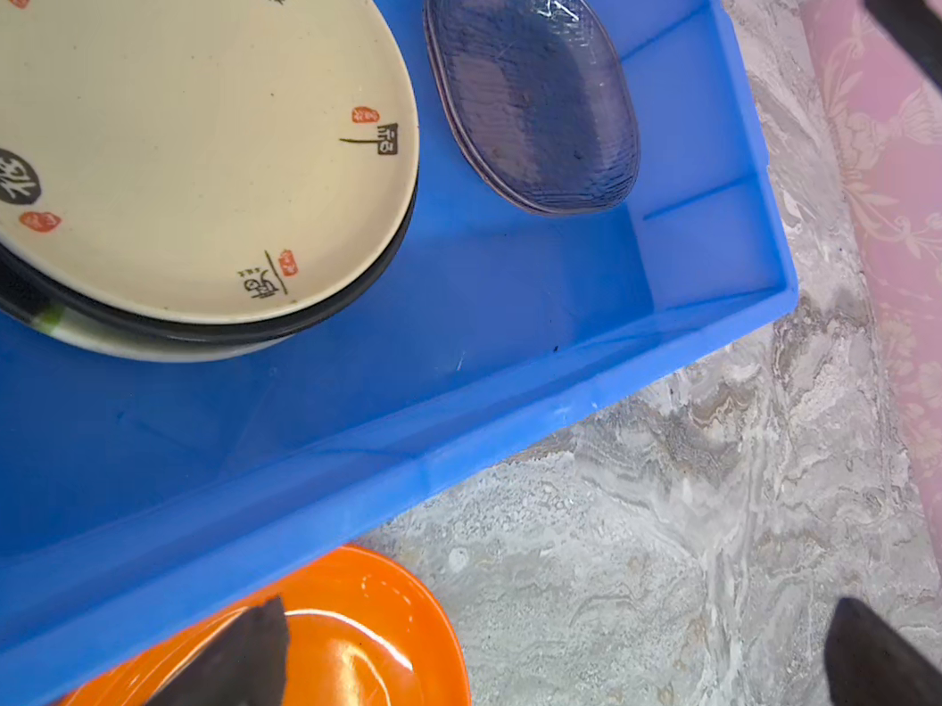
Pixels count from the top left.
If this photo were rotated 180 degrees, would the blue plastic bin near <225, 470> end up left of centre?
A. no
B. yes
A
If an object sitting exactly at the photo's centre swapped places with the cream plate near <151, 88>, which way would the cream plate near <151, 88> move, right or left?
A. right
B. left
A
